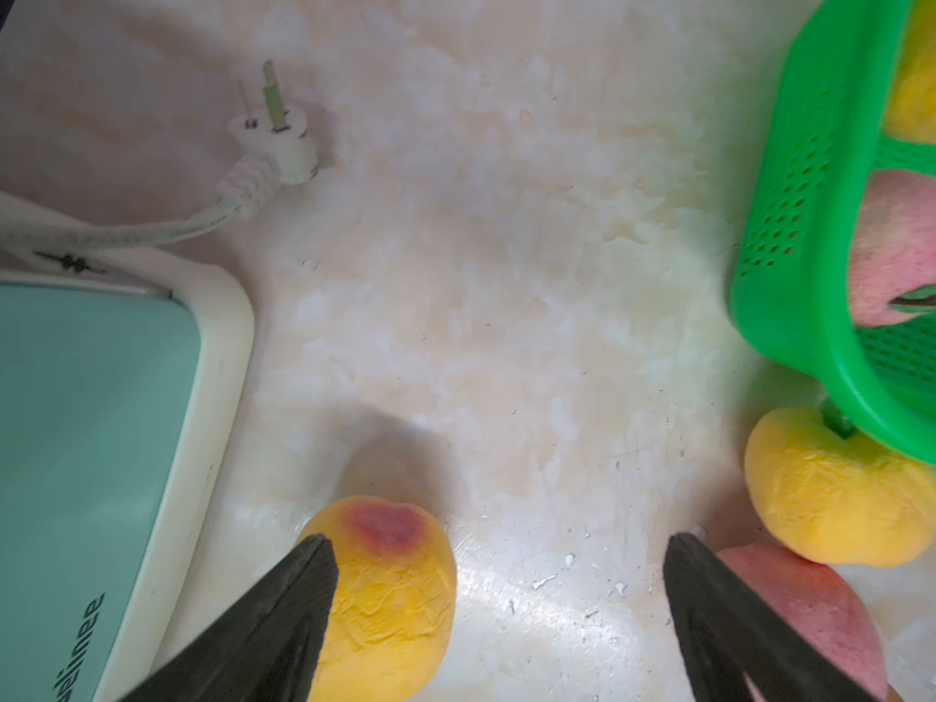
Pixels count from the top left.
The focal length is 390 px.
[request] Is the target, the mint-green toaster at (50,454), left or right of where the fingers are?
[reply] left
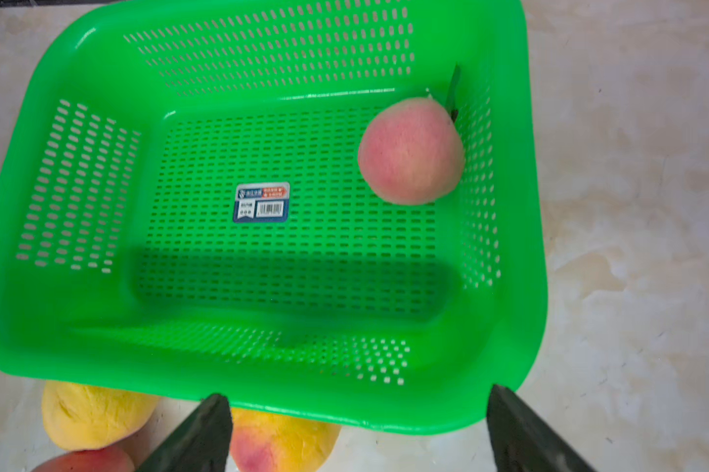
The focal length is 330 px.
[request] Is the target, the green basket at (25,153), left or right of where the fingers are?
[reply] left
